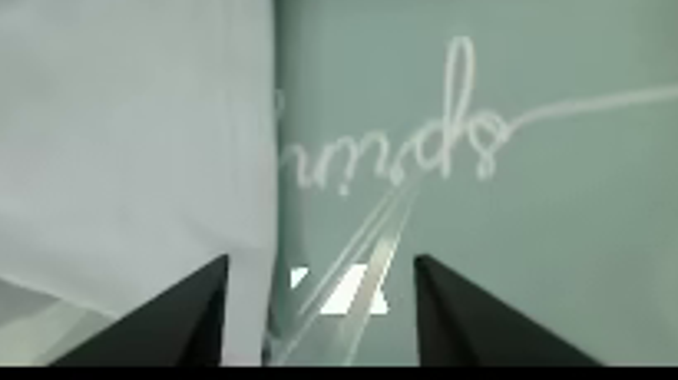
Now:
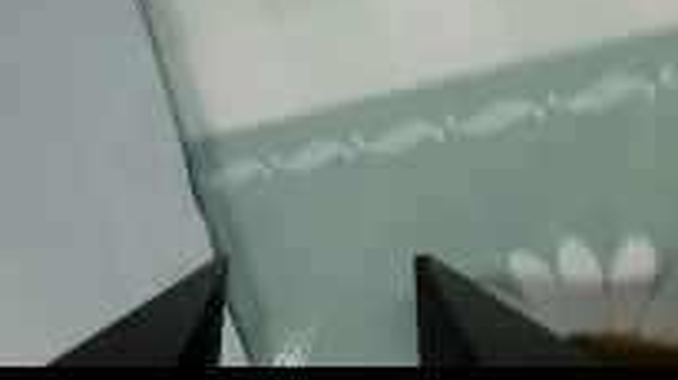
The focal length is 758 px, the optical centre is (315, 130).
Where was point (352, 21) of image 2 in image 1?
out of view
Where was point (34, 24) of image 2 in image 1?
out of view
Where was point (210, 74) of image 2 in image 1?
out of view
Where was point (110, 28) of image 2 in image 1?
out of view
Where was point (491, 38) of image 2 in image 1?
out of view
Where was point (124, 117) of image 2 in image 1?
out of view
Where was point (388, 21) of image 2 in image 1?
out of view
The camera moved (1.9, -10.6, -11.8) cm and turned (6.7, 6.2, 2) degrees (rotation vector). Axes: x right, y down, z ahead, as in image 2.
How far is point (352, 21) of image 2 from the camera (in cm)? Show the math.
Same point in image 1: out of view, so can't triangulate
Depth ≈ 28.1 cm
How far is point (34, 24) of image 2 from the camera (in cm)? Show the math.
Same point in image 1: out of view, so can't triangulate
Depth ≈ 32.4 cm
